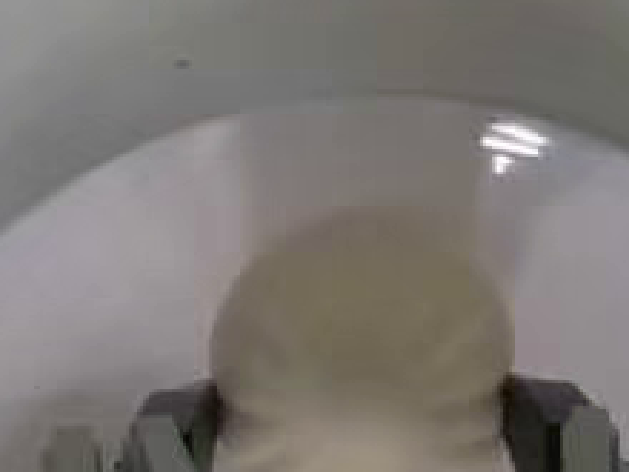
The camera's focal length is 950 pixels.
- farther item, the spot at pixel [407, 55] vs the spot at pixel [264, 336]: The spot at pixel [407, 55]
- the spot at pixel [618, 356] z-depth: 10.5 inches
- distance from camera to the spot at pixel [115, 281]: 10.0 inches
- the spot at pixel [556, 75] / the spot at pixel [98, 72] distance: 5.4 inches
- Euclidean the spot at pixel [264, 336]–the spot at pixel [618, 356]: 4.2 inches
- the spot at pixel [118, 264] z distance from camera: 9.9 inches
